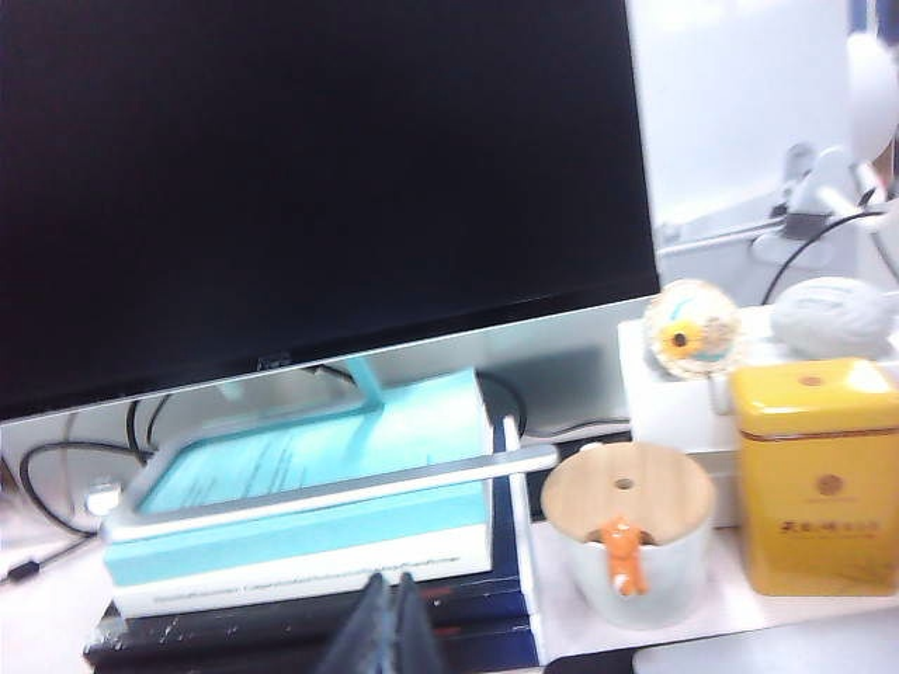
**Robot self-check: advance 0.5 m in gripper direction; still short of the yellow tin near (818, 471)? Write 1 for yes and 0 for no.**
0

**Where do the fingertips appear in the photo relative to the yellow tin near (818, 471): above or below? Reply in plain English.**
In the photo, the fingertips are below the yellow tin near (818, 471).

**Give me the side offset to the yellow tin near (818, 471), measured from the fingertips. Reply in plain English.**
To line the gripper up with the yellow tin near (818, 471), it needs to move 0.207 m to the right.

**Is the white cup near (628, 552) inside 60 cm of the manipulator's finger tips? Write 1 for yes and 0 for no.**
1

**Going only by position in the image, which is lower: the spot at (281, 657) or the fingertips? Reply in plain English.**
In the image, the spot at (281, 657) appears lower than the fingertips.

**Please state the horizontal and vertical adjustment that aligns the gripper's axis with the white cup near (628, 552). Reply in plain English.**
To center the white cup near (628, 552) on the tool axis, the gripper moves 0.097 m to the right and 0.197 m down.

